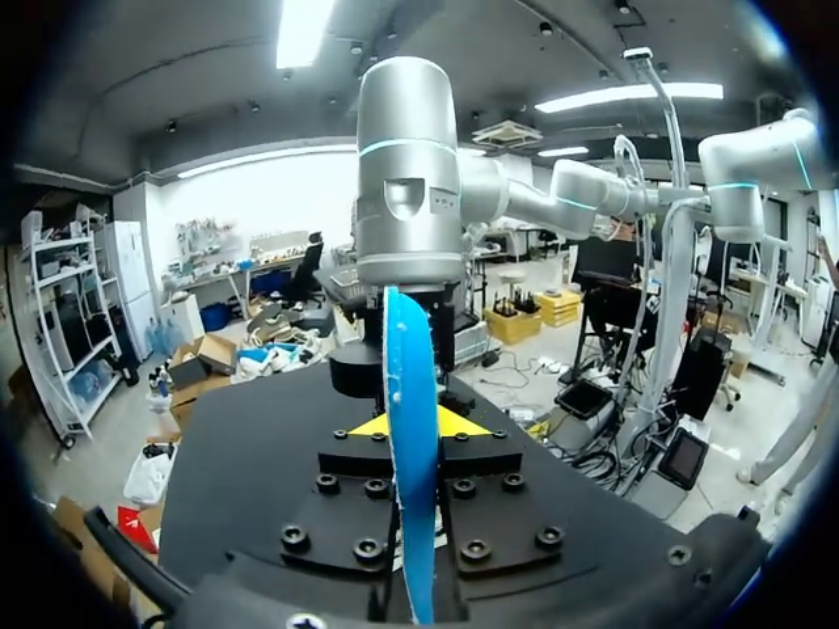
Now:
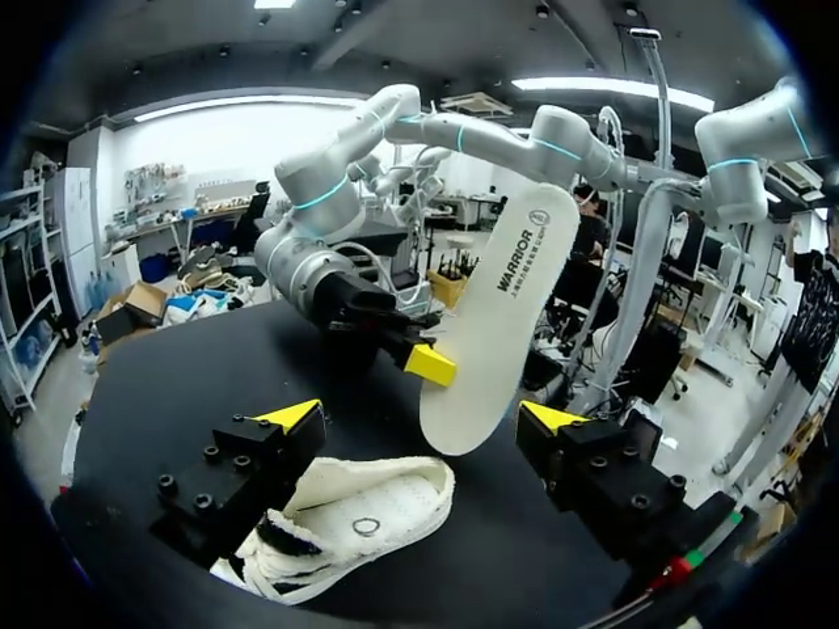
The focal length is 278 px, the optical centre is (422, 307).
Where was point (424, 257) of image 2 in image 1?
[478, 297]
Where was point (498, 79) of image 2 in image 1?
[523, 104]
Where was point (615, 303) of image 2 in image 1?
[655, 326]
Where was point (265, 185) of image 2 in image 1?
[318, 235]
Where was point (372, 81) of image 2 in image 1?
hidden
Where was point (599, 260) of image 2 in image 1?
[640, 282]
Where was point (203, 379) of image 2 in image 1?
[293, 425]
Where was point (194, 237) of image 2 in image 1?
[253, 287]
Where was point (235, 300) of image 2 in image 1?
[305, 352]
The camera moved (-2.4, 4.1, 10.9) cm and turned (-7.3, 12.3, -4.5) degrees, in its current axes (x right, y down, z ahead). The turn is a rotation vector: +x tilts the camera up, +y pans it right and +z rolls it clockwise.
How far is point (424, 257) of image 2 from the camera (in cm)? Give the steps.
Same point in image 1: (478, 297)
Lens distortion: small
Corrected for the turn = (478, 297) rotated by (7.3, -12.3, 4.5) degrees = (420, 264)
Disparity in y = 264 - 257 = 7 px, too small to triangulate
Depth by eye ≈ 275.1 cm
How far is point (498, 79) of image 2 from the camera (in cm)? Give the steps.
Same point in image 1: (523, 104)
Lens distortion: too large to triangulate
Depth by eye ≈ 357.0 cm
